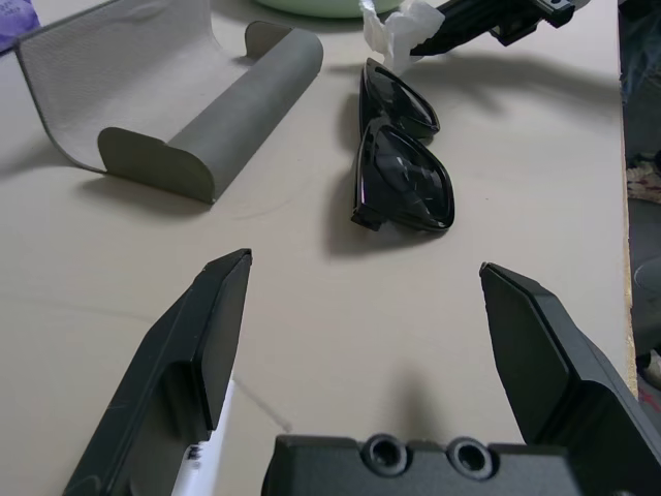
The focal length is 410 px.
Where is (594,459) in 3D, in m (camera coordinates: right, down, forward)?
(0.050, 0.039, 0.077)

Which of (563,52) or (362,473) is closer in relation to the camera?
(362,473)

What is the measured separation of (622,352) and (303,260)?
5.31 inches

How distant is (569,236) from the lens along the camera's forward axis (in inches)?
8.15

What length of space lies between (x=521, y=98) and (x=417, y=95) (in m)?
0.09

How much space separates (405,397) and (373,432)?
17 mm

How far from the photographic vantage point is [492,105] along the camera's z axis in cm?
29.0

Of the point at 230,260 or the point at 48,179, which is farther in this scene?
the point at 48,179

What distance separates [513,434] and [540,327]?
0.07 m

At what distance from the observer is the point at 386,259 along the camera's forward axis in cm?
18.4

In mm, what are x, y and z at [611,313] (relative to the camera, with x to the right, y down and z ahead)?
(122, 27, 176)

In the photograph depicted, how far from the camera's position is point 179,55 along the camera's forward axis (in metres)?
0.26

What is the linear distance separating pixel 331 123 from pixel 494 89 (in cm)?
14.1

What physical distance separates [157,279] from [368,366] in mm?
89

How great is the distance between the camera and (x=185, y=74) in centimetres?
26.3

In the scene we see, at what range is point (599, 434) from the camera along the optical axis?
3.02 inches

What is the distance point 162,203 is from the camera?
0.628ft

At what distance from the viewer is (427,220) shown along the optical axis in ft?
0.62

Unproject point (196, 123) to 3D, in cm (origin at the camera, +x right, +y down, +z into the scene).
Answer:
(-6.1, -5.9, 18.8)

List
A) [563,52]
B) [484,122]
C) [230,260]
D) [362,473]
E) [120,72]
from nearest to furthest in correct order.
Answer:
[362,473], [230,260], [120,72], [484,122], [563,52]

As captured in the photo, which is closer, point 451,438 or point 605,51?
point 451,438

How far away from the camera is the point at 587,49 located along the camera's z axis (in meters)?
0.38

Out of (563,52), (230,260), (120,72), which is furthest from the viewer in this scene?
(563,52)
